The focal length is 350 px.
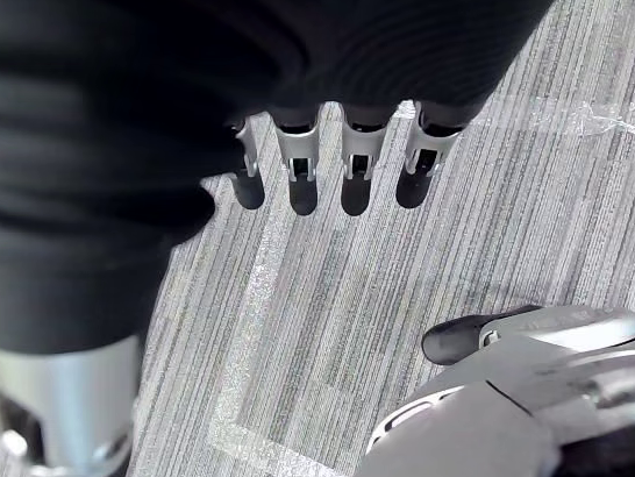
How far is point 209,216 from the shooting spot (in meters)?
0.068

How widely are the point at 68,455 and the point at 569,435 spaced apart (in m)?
0.153

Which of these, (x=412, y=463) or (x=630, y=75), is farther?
(x=630, y=75)

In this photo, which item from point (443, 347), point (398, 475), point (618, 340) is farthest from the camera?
point (443, 347)

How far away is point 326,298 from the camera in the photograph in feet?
1.920

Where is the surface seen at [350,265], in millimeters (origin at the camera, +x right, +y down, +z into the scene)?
(54, 46, 584)

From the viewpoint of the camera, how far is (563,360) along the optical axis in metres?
0.171

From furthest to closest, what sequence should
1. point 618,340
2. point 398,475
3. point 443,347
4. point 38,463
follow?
point 443,347, point 618,340, point 398,475, point 38,463

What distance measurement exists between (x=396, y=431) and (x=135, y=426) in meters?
0.711

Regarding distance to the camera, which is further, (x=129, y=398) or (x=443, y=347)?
(x=443, y=347)

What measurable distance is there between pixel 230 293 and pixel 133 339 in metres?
0.592

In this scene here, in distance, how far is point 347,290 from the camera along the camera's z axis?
578 millimetres

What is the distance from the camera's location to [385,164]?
1.950 ft

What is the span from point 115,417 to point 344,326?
521mm

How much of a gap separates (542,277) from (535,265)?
1.8 centimetres

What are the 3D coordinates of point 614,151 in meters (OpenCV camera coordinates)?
(0.410, -0.119, 0.519)

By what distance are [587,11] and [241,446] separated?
877 mm

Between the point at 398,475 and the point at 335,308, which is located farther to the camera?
the point at 335,308

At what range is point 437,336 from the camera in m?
0.504

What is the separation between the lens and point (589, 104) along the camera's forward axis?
537 mm

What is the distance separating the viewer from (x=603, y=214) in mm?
510

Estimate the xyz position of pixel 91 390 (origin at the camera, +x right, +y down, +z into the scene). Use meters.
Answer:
(-0.043, 0.029, 0.062)

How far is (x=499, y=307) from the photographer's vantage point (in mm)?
519
